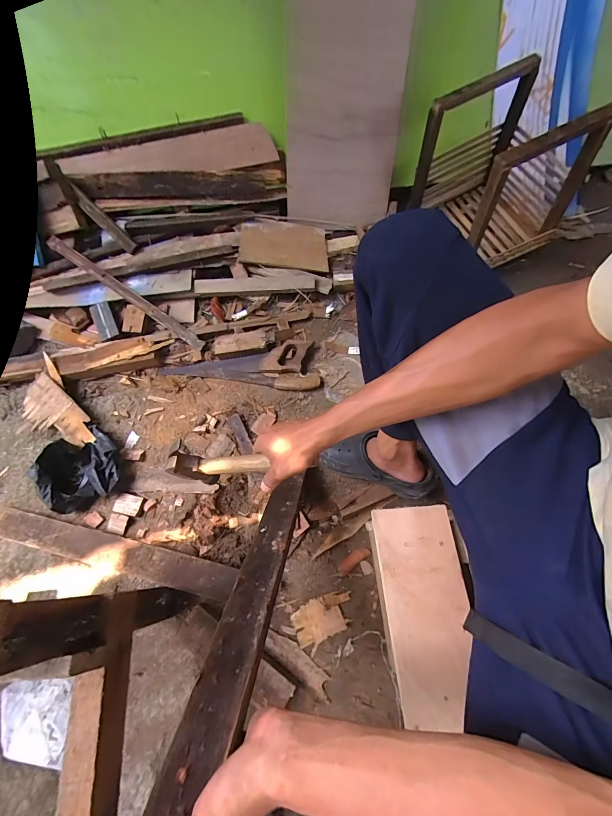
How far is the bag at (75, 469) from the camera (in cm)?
75.5
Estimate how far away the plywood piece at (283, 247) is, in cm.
103.2
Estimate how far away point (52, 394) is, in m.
0.827
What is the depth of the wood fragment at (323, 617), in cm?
67.1
